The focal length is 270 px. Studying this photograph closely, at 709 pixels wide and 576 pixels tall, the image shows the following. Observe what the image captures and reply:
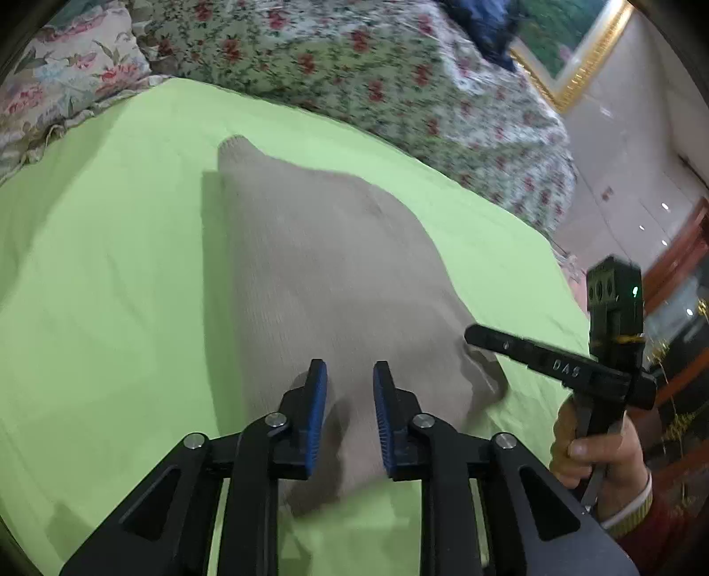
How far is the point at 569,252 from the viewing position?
4.359ft

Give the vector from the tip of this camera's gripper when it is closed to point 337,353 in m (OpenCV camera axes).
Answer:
(-0.007, -0.002, 0.028)

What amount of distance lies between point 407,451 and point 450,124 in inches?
23.95

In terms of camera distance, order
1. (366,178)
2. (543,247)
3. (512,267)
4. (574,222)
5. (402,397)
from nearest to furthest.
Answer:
(402,397) → (366,178) → (512,267) → (543,247) → (574,222)

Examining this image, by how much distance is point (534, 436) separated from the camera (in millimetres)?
263

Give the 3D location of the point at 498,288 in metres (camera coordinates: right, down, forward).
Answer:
(0.254, -0.014, 0.421)

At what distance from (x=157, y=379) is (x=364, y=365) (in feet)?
0.422

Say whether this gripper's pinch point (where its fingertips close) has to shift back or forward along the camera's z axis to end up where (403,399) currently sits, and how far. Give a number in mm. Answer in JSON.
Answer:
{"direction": "back", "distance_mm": 34}

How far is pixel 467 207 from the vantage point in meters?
0.547

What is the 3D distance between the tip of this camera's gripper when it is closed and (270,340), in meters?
0.044

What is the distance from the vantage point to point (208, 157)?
25.0 cm

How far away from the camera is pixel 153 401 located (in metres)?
0.120

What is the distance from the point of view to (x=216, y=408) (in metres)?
0.140

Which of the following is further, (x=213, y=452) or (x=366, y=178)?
(x=366, y=178)

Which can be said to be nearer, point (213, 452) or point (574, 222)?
point (213, 452)

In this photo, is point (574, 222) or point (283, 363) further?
point (574, 222)

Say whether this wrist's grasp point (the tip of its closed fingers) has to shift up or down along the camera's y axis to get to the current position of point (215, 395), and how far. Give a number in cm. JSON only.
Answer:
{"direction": "down", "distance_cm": 2.5}

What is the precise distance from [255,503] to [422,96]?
0.595 metres

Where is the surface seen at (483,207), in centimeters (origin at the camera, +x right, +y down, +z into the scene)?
(33.0, -22.2, 59.7)

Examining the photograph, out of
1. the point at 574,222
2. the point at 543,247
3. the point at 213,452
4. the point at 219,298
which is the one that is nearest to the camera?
the point at 213,452

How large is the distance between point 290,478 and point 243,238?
0.141 meters

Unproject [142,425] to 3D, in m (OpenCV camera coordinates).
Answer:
(-0.118, 0.073, 0.108)

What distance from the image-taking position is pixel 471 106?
44.8cm

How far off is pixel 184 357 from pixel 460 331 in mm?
221

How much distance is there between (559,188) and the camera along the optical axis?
0.689 m

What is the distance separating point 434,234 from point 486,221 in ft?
0.793

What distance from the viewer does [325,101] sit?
1.340 feet
